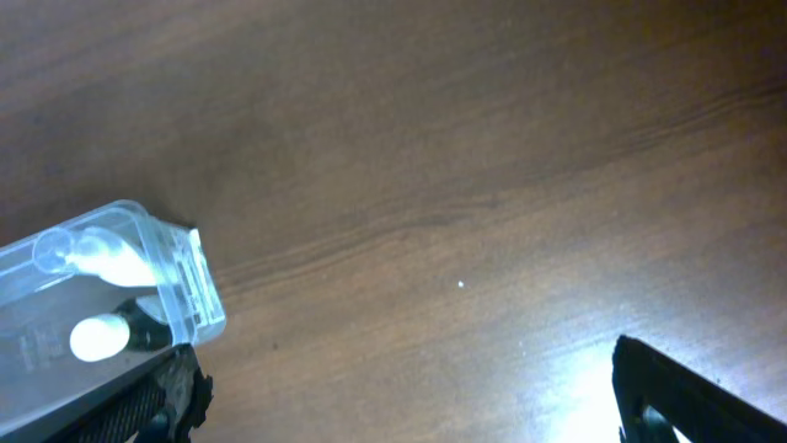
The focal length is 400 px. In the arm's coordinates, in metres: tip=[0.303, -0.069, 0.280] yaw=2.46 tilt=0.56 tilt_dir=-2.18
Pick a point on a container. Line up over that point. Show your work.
Container: at (113, 256)
Going straight down, the gripper lands at: (405, 294)
Offset right in the picture ≈ -0.225 m
Offset up in the picture ≈ 0.033 m
Picture right, in the arm's axes = (cos(yaw), sin(yaw)) = (cos(2.46), sin(2.46)) = (-0.777, 0.630)
Picture up, in the arm's axes = (-sin(yaw), cos(yaw)) = (-0.630, -0.777)
Move = offset right · picture right + offset up · picture up = -0.225 · (-0.777, 0.630) + 0.033 · (-0.630, -0.777) = (0.154, -0.167) m
Target = tip + move = (0.303, -0.069) + (0.154, -0.167) = (0.457, -0.236) m
Distance to move = √(0.154² + (-0.167)²) = 0.227 m
Lined up before the move (within 0.02 m)? 0.227 ≥ 0.02, so no
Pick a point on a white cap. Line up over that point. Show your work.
White cap: at (102, 332)
Going straight down, the gripper lands at: (405, 294)
Offset right in the picture ≈ -0.217 m
Offset up in the picture ≈ -0.023 m
Picture right, in the arm's axes = (cos(yaw), sin(yaw)) = (cos(2.46), sin(2.46)) = (-0.777, 0.630)
Picture up, in the arm's axes = (-sin(yaw), cos(yaw)) = (-0.630, -0.777)
Move = offset right · picture right + offset up · picture up = -0.217 · (-0.777, 0.630) + (-0.023) · (-0.630, -0.777) = (0.183, -0.119) m
Target = tip + move = (0.303, -0.069) + (0.183, -0.119) = (0.486, -0.188) m
Distance to move = √(0.183² + (-0.119)²) = 0.218 m
Lined up before the move (within 0.02 m)? 0.218 ≥ 0.02, so no
